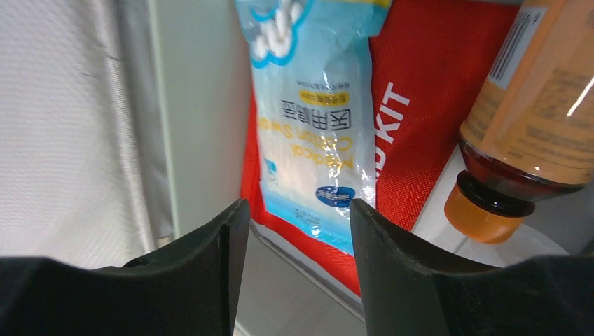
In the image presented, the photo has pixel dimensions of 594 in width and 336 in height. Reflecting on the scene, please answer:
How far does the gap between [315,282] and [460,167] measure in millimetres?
159

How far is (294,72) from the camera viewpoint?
0.150 meters

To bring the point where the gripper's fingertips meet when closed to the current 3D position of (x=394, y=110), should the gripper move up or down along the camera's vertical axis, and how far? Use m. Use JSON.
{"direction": "up", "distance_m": 0.043}

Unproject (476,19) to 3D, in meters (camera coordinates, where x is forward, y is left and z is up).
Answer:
(0.107, -0.062, 0.055)

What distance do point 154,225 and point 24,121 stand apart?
9.2cm

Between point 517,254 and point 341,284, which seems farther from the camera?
point 341,284

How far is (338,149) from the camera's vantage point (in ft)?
0.521

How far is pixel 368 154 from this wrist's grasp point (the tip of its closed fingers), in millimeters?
43

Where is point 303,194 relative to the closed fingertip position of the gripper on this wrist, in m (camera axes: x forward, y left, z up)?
(0.042, -0.002, 0.002)

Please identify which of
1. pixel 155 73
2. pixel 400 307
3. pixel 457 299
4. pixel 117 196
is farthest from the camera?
pixel 117 196

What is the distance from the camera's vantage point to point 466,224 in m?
0.125

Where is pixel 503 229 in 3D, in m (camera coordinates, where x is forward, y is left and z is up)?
(0.119, -0.079, -0.022)

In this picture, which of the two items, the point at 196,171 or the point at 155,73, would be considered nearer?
the point at 155,73

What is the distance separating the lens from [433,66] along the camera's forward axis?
4.74 inches

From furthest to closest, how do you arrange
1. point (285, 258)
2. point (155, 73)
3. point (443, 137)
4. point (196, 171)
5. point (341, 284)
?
point (285, 258)
point (341, 284)
point (196, 171)
point (155, 73)
point (443, 137)

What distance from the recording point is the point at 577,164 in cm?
9.1

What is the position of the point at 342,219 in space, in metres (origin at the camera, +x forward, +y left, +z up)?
(0.183, -0.024, -0.028)

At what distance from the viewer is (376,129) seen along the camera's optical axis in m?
0.147

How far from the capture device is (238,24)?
184 mm

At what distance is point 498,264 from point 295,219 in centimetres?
12.2

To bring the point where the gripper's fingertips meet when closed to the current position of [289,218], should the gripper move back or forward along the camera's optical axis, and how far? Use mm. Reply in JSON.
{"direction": "forward", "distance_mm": 68}

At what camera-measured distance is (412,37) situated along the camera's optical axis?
4.77 inches

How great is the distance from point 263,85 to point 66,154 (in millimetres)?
113

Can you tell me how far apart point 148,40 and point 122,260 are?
15.7 centimetres

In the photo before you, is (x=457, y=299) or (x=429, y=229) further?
(x=429, y=229)

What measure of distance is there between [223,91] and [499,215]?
0.548ft

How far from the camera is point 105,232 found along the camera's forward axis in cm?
20.2
